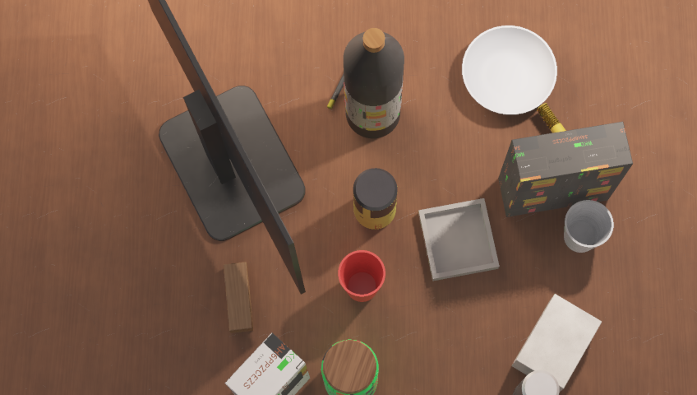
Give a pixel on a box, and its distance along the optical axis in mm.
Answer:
(557,341), 1893 mm

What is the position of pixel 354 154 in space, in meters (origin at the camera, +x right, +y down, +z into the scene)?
(0.010, -0.069, 2.040)

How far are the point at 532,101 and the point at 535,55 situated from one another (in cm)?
8.0

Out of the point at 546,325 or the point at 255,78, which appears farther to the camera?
the point at 255,78

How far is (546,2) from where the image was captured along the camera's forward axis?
82.81 inches

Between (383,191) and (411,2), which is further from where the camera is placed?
(411,2)

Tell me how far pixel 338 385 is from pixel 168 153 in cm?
48.9

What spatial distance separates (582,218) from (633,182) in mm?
109

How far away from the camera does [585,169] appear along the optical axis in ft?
5.972

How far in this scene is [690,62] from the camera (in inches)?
81.58

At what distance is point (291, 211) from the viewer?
79.38 inches

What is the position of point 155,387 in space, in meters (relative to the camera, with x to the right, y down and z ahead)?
(-0.293, 0.288, 1.946)

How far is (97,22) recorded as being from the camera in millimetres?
2106

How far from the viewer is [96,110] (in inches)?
81.30

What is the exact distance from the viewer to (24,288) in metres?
1.990

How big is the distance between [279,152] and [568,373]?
1.850ft

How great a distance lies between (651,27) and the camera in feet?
6.855

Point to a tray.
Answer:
(458, 239)

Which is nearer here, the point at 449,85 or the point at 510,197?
the point at 510,197
